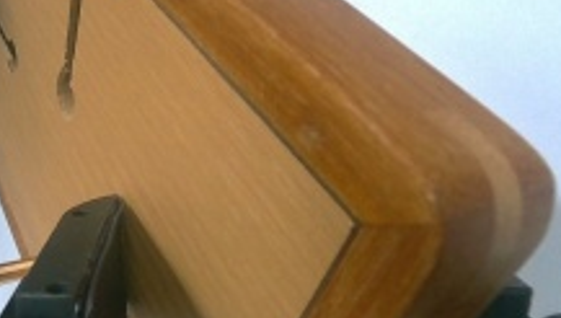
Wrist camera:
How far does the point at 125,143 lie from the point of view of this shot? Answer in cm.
9.0cm.

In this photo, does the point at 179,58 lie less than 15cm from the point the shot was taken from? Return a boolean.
True

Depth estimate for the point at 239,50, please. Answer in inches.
2.6in.

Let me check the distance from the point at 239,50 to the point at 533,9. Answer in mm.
141mm.

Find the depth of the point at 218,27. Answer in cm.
6.9cm.

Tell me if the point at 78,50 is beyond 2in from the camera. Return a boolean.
True

